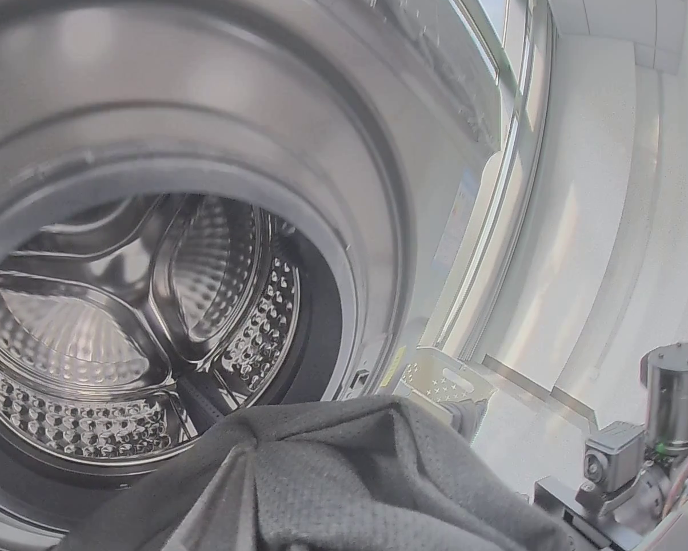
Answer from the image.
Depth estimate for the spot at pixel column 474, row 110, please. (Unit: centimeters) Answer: 26.4 centimeters
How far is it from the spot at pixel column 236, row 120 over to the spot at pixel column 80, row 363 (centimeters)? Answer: 45.1 centimeters
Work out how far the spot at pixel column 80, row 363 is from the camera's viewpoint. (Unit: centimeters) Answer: 32.5 centimeters
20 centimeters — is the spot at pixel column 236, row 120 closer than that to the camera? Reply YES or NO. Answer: YES
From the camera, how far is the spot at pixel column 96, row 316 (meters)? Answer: 0.333 meters
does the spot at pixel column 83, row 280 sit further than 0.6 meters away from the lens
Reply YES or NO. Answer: NO
